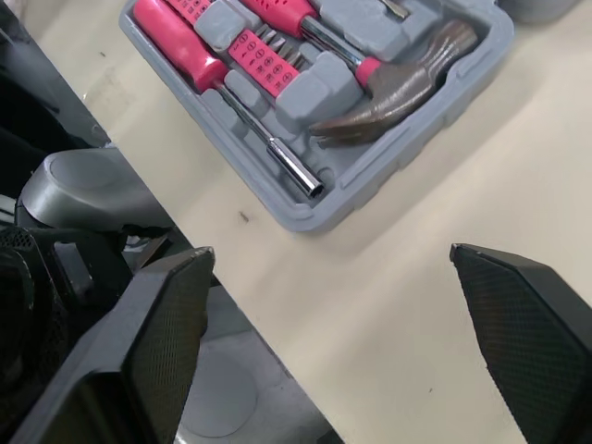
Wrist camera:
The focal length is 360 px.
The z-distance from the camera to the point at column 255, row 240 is 7.0 in.
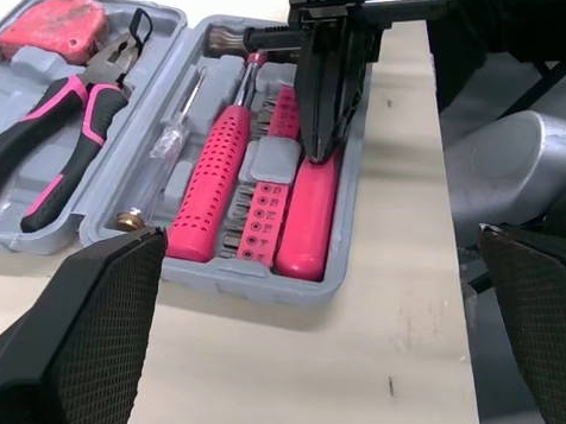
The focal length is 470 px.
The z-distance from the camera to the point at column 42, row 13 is 12.3 in.
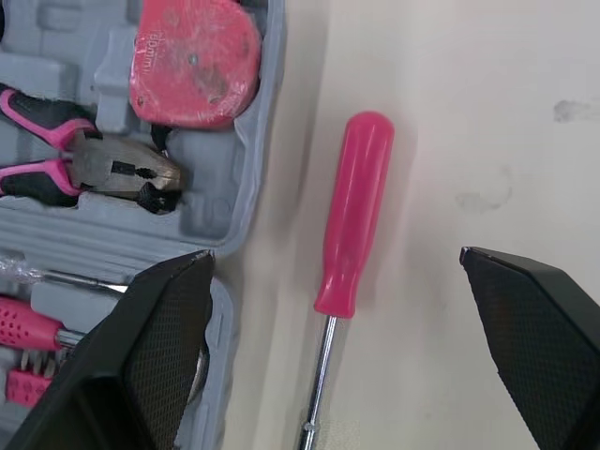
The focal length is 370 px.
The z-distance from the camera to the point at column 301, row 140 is 6.6 in.
